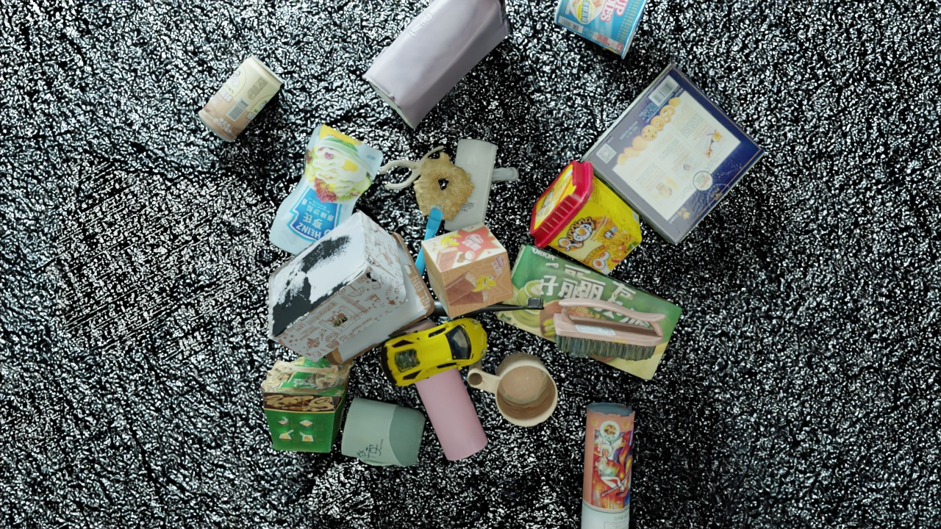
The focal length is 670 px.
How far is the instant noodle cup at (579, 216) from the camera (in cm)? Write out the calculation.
Edge pixels: (547, 188), (619, 263)
Physical size across the view ≈ 14.3 cm
Size in the image = √((619 - 547)² + (263 - 188)²) = 104 px
Depth = focal length · physical size / size in the image = 670 · 14.3 / 104 = 92.1 cm
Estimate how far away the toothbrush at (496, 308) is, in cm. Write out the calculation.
Edge pixels: (434, 308), (543, 305)
Physical size across the view ≈ 15.2 cm
Size in the image = √((543 - 434)² + (308 - 305)²) = 109 px
Depth = focal length · physical size / size in the image = 670 · 15.2 / 109 = 93.4 cm
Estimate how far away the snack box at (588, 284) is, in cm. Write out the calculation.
Edge pixels: (512, 281), (667, 344)
Physical size across the view ≈ 23.9 cm
Size in the image = √((667 - 512)² + (344 - 281)²) = 167 px
Depth = focal length · physical size / size in the image = 670 · 23.9 / 167 = 95.9 cm
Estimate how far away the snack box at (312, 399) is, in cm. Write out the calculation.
Edge pixels: (303, 357), (303, 451)
Physical size across the view ≈ 13.5 cm
Size in the image = 451 - 357 = 94 px
Depth = focal length · physical size / size in the image = 670 · 13.5 / 94 = 96.2 cm
